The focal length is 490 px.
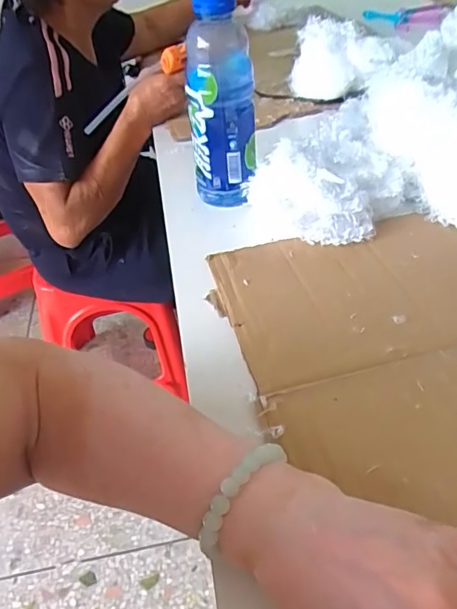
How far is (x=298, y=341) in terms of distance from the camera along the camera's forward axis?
400 millimetres

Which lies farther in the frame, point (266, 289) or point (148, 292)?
point (148, 292)

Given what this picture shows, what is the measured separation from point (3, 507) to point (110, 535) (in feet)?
0.928

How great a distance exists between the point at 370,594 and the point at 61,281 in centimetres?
93.2

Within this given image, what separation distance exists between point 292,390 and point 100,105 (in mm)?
574

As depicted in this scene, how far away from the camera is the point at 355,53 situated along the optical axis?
82.1 cm

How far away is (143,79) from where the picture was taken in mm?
785

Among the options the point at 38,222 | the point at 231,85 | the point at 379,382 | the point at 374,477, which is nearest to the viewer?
the point at 374,477

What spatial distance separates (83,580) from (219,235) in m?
0.871

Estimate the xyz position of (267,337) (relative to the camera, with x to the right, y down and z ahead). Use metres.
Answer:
(0.033, 0.028, 0.407)

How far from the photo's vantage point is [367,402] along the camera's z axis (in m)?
0.348

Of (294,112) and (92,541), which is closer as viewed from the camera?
(294,112)

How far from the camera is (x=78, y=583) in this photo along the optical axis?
3.324ft

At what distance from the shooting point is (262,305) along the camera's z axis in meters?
0.443

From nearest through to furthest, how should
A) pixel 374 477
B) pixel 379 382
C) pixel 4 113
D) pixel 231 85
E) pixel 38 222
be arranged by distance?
pixel 374 477 < pixel 379 382 < pixel 231 85 < pixel 4 113 < pixel 38 222

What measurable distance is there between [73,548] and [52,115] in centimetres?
90.4

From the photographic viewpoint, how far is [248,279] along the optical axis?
474mm

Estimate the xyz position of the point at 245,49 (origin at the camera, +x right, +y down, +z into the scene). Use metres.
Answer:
(0.017, -0.255, 0.513)

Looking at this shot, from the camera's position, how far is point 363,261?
48.4cm

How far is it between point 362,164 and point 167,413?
39.1cm

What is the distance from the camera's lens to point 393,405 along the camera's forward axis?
0.343 meters

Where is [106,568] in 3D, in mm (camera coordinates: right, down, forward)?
(-268, 581, 1034)
